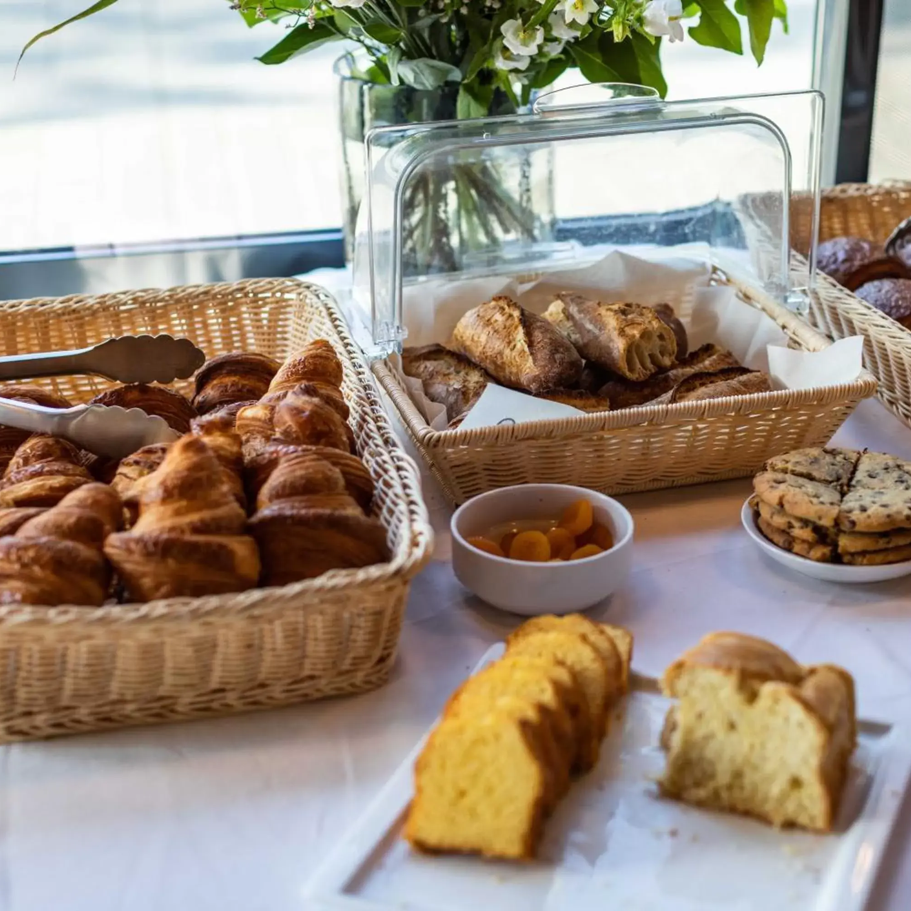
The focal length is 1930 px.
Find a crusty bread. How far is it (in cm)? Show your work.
Pixel: (758, 732)
Endpoints: (663, 673), (842, 785)
Apparent size = √((842 − 663)² + (785 − 673)²) = 211 px
Actual size ≈ 11.4 cm
Depth = focal length × actual size ÷ apparent size = 1930 × 11.4 ÷ 211 = 104.3 cm
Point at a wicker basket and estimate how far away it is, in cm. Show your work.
Pixel: (640, 435)
Endpoints: (427, 459), (874, 390)
Apparent size = √((874 − 427)² + (459 − 390)²) = 452 px
Actual size ≈ 31.1 cm
Depth = focal length × actual size ÷ apparent size = 1930 × 31.1 ÷ 452 = 132.8 cm
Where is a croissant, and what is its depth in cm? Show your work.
Pixel: (185, 531)
Endpoints: (170, 597), (203, 442)
Apparent size = √((203 − 170)² + (597 − 442)²) = 158 px
Actual size ≈ 9.0 cm
Depth = focal length × actual size ÷ apparent size = 1930 × 9.0 ÷ 158 = 109.9 cm
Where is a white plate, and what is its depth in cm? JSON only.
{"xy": [841, 568], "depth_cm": 123.3}
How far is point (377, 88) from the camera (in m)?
1.588
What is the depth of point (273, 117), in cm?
190.8
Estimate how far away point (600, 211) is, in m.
1.651
